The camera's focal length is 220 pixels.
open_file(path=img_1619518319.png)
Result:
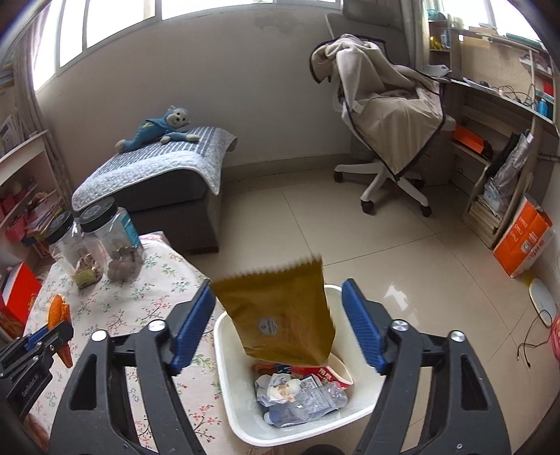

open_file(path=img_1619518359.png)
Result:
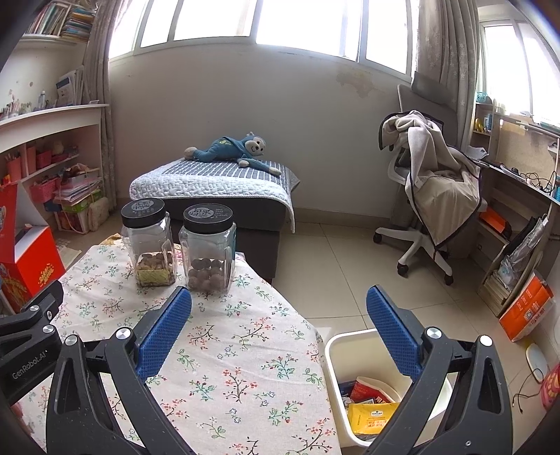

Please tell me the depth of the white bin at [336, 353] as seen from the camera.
About 353 mm.
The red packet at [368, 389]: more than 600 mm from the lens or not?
No.
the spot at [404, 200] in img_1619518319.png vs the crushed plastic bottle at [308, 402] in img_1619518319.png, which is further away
The spot at [404, 200] in img_1619518319.png.
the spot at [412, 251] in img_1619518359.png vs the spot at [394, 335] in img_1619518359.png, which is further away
The spot at [412, 251] in img_1619518359.png.
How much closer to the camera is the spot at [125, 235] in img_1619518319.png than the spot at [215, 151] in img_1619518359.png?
526 mm.
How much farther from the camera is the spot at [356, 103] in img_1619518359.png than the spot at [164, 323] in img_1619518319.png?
982 mm.
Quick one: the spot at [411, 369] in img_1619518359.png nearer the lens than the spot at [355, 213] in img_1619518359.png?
Yes.
